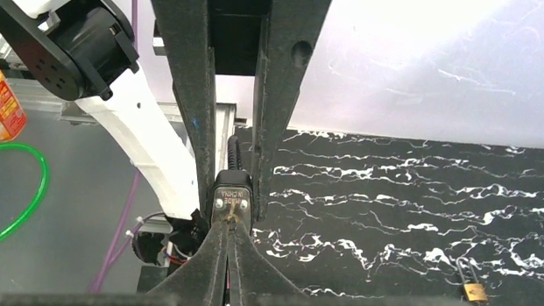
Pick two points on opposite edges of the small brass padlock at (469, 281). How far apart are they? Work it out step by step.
True size ≈ 7.2 cm
Edge pixels: (459, 258), (478, 301)
Size in the image = √((478 − 459)² + (301 − 258)²) = 47 px
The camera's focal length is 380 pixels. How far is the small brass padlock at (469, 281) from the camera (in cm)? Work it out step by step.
Depth = focal length × true size ÷ size in the image = 380 × 7.2 ÷ 47 = 58.2 cm
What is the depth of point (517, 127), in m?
0.772
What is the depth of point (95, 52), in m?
0.352
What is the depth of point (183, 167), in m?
0.456
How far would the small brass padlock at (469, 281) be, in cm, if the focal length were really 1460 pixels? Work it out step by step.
Depth = focal length × true size ÷ size in the image = 1460 × 7.2 ÷ 47 = 223.7 cm
